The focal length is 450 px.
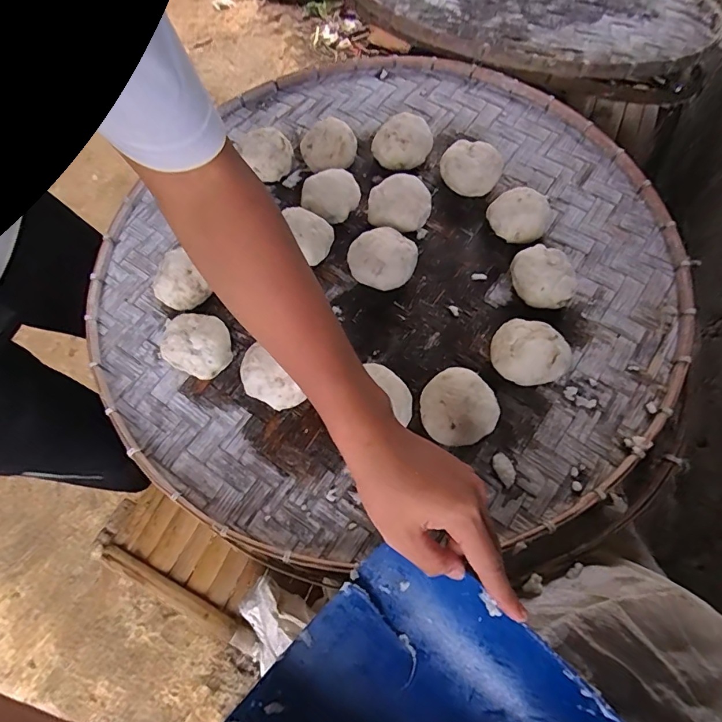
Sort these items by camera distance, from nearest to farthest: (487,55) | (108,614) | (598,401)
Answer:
(598,401), (487,55), (108,614)

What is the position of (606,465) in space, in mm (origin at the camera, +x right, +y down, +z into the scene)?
(257, 109, 473)

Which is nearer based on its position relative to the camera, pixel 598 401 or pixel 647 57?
pixel 598 401

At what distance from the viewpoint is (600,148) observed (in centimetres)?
61.7

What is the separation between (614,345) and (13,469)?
733 millimetres

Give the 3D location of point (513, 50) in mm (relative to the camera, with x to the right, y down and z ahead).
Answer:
(233, -473, 688)

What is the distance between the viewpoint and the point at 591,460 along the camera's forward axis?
47.3 cm

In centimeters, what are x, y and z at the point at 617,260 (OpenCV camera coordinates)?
(32.3, -12.7, 56.8)

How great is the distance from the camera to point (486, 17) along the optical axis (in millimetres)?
747

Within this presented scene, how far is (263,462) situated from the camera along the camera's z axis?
18.82 inches

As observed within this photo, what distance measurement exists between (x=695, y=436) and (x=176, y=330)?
68.1cm

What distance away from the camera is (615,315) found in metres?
0.541

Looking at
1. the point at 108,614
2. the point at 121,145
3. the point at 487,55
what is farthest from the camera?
the point at 108,614

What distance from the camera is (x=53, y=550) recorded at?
40.77 inches

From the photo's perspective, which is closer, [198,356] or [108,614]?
[198,356]

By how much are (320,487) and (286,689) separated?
0.170 m

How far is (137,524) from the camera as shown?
66.8 cm

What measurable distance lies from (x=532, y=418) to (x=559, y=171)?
35.6cm

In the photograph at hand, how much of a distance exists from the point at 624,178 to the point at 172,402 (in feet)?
2.116

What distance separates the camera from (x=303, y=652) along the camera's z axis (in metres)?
0.378

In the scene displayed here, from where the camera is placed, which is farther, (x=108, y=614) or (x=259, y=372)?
(x=108, y=614)

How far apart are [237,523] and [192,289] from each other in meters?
0.262

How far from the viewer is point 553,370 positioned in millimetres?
468
